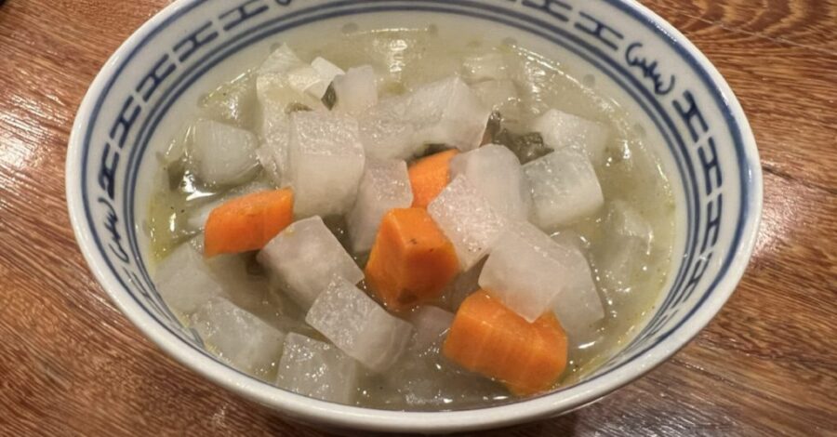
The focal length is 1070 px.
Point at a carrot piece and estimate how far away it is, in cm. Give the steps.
Pixel: (507, 345)
Opposite edges: (453, 323), (564, 368)
Apparent span = √((564 - 453)² + (368 - 323)²) = 120 px
Real span ≈ 2.4 cm
Distance = focal length · real span / apparent span = 1070 · 2.4 / 120 = 21.4 cm
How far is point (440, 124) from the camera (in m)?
0.25
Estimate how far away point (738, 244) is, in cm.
21.1
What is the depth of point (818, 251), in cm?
27.8
